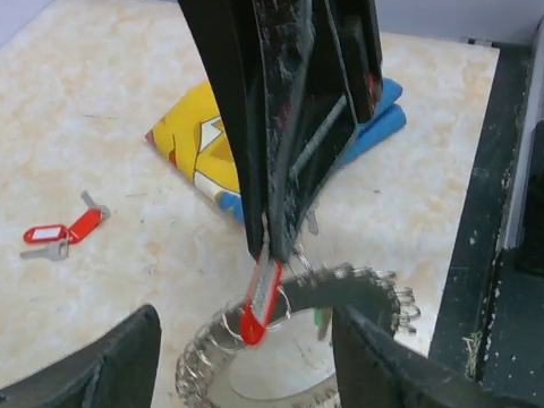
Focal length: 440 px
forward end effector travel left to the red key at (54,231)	9.6 in.
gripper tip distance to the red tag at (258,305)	1.4 in.
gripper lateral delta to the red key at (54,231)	Left: 8.1 in.
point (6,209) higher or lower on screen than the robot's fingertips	Higher.
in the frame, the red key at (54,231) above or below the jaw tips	Above.
